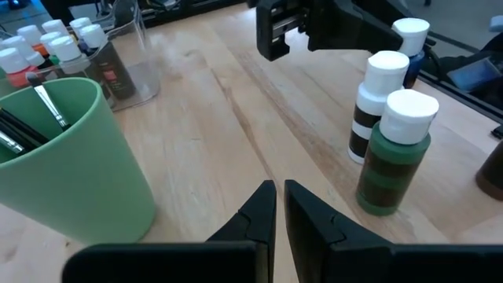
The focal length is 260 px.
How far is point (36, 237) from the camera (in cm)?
23.6
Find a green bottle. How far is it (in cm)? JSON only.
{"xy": [401, 138], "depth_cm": 14.9}
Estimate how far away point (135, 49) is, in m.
0.341
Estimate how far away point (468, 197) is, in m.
0.208
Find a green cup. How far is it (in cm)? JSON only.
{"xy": [74, 185], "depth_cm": 14.5}
